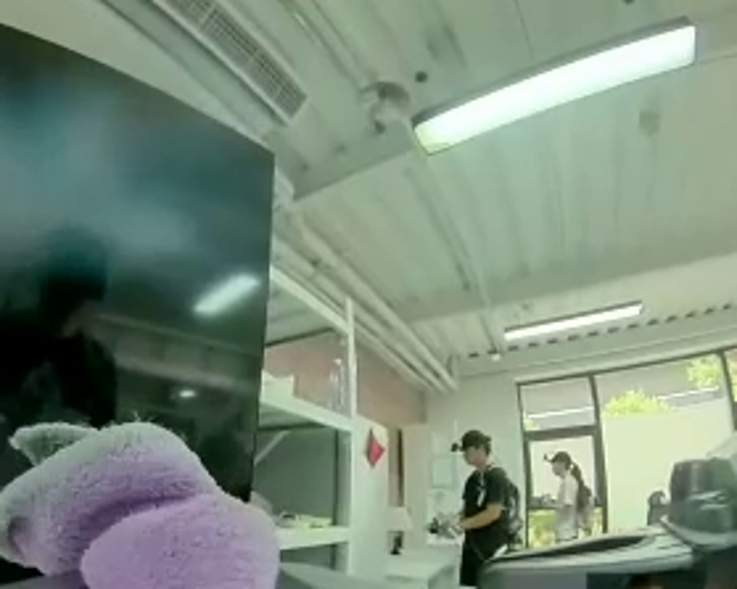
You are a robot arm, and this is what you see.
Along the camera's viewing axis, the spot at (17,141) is 1.1 feet out.
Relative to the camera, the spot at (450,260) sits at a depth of 11.4 feet.
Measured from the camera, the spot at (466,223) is 10.1 feet away.
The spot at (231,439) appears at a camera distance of 1.6 feet.
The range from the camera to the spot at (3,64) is 1.1 feet.
